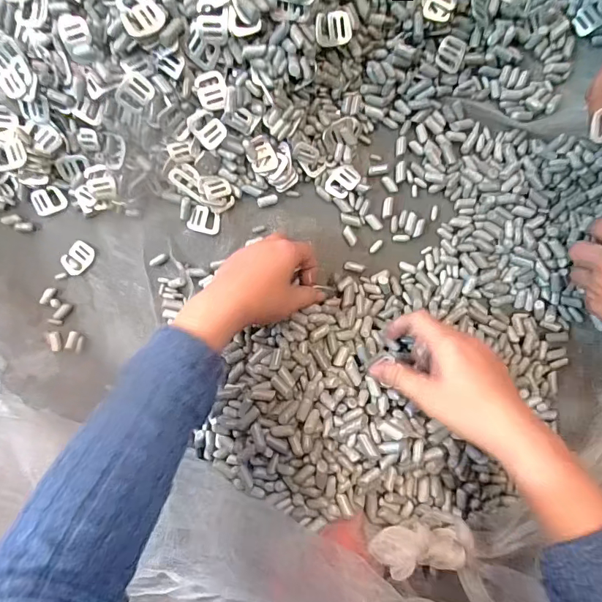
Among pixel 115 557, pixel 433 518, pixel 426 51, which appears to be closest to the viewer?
pixel 115 557

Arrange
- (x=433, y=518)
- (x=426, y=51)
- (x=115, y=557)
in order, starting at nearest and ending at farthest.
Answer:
(x=115, y=557), (x=433, y=518), (x=426, y=51)

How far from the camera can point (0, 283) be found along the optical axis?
1.410 feet

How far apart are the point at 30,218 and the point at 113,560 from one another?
35.7 cm

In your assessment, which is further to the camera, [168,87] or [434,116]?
[434,116]

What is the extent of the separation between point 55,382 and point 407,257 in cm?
38.4

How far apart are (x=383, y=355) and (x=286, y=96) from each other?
0.837 ft

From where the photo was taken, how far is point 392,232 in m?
0.42

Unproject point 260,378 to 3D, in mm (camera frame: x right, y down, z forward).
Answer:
(-37, 69, 370)

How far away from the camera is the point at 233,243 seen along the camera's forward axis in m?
0.42

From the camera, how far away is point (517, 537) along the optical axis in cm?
34.5

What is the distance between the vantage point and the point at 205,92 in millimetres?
369

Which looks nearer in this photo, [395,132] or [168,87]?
[168,87]

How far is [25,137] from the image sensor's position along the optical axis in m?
0.40

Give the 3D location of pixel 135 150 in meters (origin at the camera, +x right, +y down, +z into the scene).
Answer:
(-0.162, -0.148, 0.404)

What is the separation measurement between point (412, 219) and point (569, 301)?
6.79 inches

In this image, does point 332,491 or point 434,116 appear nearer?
point 332,491

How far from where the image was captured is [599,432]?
13.51 inches

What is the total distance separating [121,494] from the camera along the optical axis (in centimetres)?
23.4

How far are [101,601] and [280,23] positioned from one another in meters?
0.42

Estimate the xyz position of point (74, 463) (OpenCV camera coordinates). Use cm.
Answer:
(-12.9, 9.3, 23.6)

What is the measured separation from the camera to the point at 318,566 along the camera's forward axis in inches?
12.94

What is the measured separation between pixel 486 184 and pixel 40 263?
45.8cm
